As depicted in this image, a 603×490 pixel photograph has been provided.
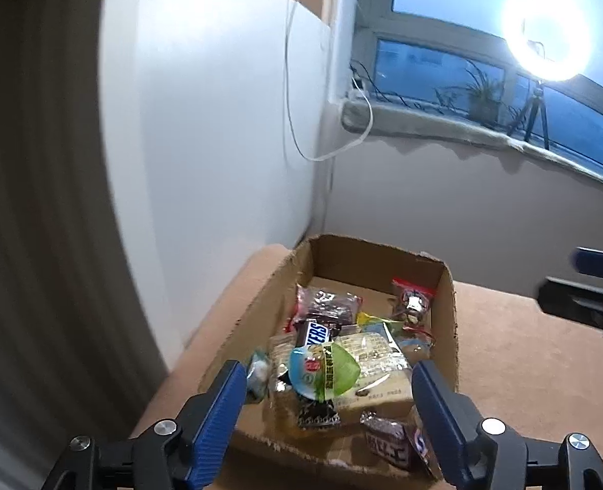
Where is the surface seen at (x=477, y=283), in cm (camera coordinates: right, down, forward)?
(52.7, 10.5, 82.8)

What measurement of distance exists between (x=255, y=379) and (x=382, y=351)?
109mm

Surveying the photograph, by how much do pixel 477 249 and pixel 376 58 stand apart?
1.04 m

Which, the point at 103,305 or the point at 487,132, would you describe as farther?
the point at 487,132

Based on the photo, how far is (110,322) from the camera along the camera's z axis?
252 millimetres

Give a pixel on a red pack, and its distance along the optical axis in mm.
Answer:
[412,300], 317 mm

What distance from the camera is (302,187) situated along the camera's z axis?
2.307 ft

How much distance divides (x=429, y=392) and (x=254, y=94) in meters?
0.38

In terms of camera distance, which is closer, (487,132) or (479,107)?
(487,132)

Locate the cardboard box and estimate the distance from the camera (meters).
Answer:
(445,333), 0.262 meters

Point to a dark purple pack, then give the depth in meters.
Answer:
[389, 440], 0.154 meters

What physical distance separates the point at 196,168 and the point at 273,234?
0.28 m

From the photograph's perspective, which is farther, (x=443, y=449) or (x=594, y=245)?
(x=594, y=245)

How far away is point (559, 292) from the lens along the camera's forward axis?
0.375 feet

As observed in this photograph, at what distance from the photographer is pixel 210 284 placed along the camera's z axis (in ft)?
1.16

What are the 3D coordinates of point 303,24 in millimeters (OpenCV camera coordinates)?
(-8, -394, 456)

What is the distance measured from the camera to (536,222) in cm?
69.2

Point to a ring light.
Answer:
(547, 32)

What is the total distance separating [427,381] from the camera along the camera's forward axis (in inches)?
3.59

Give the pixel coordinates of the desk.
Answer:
(540, 404)

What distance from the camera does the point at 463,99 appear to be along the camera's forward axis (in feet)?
3.53

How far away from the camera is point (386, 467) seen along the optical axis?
18.6 cm
